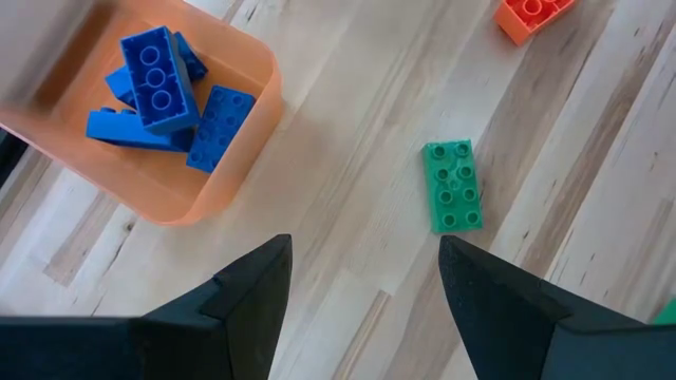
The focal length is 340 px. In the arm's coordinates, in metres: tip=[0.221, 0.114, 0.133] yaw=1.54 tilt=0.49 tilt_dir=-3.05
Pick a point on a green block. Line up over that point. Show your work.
Green block: at (449, 158)
Spot straight below the gripper: (368, 245)
Gap right in the picture ~ 0.057 m
Gap up in the picture ~ 0.060 m
Picture right, in the arm's axes = (cos(yaw), sin(yaw)) = (cos(1.54), sin(1.54)) = (0.031, 1.000)
Picture up, in the arm's axes = (-sin(yaw), cos(yaw)) = (-1.000, 0.031)
Move = gap right * picture right + gap up * picture up = 0.057 * (0.031, 1.000) + 0.060 * (-1.000, 0.031) = (-0.058, 0.059) m
Goal = tip + move = (0.221, 0.114) + (-0.058, 0.059) = (0.163, 0.173) m
Distance to move = sqrt((-0.058)**2 + 0.059**2) = 0.083 m
Lined up already (within 0.02 m)? 0.083 >= 0.02, so no
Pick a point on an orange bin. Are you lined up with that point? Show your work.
Orange bin: at (174, 194)
Spot straight below the gripper: (368, 245)
Gap right in the picture ~ -0.150 m
Gap up in the picture ~ 0.039 m
Picture right, in the arm's axes = (cos(yaw), sin(yaw)) = (cos(1.54), sin(1.54)) = (0.031, 1.000)
Picture up, in the arm's axes = (-sin(yaw), cos(yaw)) = (-1.000, 0.031)
Move = gap right * picture right + gap up * picture up = -0.150 * (0.031, 1.000) + 0.039 * (-1.000, 0.031) = (-0.044, -0.149) m
Goal = tip + move = (0.221, 0.114) + (-0.044, -0.149) = (0.177, -0.035) m
Distance to move = sqrt((-0.044)**2 + (-0.149)**2) = 0.155 m
Lined up (within 0.02 m)? 0.155 >= 0.02, so no
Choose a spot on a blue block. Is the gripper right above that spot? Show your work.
Blue block: at (228, 107)
Spot straight below the gripper: (368, 245)
Gap right in the picture ~ -0.100 m
Gap up in the picture ~ 0.100 m
Picture right, in the arm's axes = (cos(yaw), sin(yaw)) = (cos(1.54), sin(1.54)) = (0.031, 1.000)
Picture up, in the arm's axes = (-sin(yaw), cos(yaw)) = (-1.000, 0.031)
Move = gap right * picture right + gap up * picture up = -0.100 * (0.031, 1.000) + 0.100 * (-1.000, 0.031) = (-0.103, -0.097) m
Goal = tip + move = (0.221, 0.114) + (-0.103, -0.097) = (0.118, 0.017) m
Distance to move = sqrt((-0.103)**2 + (-0.097)**2) = 0.141 m
Lined up (within 0.02 m)? 0.141 >= 0.02, so no
